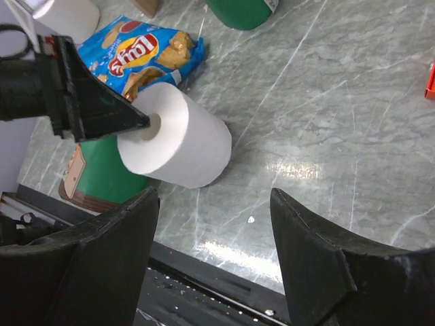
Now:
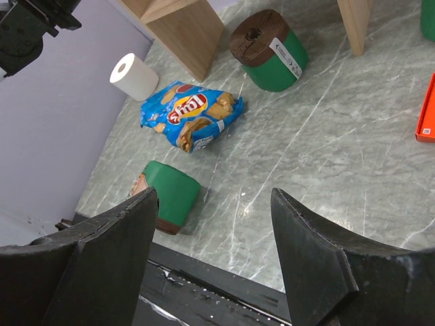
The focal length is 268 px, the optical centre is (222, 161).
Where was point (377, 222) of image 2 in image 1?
[369, 202]
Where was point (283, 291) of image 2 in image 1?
[257, 282]
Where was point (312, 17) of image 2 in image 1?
out of view
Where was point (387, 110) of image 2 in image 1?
[388, 55]
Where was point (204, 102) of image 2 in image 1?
[154, 46]
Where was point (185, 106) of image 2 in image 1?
[131, 52]
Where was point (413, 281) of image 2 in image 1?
on the gripper
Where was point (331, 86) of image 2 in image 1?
[316, 22]
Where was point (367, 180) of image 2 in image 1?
[359, 149]
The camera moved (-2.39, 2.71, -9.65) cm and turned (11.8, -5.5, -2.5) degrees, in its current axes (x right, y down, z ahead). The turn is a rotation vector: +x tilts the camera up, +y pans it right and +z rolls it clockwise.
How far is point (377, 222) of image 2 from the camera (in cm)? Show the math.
In image 1: (369, 202)
Lens distortion: small
Without the rotation = (369, 202) rotated by (-11.8, 5.5, 2.5) degrees = (411, 274)
Disparity in y = 274 - 222 = 52 px
Pixels from centre = 274 - 161 = 113 px
Depth = (focal length * move down - pixels from centre * move ahead) / disparity = (268 * 2.71 - 113 * (-9.65)) / 52 = (726.28 - (-1090.45)) / 52 = 1816.73 / 52 = 34.9 cm
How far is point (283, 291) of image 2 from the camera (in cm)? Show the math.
In image 1: (257, 282)
Lens distortion: small
Without the rotation = (257, 282) rotated by (-11.8, 5.5, 2.5) degrees = (283, 362)
Disparity in y = 362 - 291 = 71 px
Pixels from centre = 362 - 161 = 201 px
Depth = (focal length * move down - pixels from centre * move ahead) / disparity = (268 * 2.71 - 201 * (-9.65)) / 71 = (726.28 - (-1939.65)) / 71 = 2665.93 / 71 = 37.5 cm
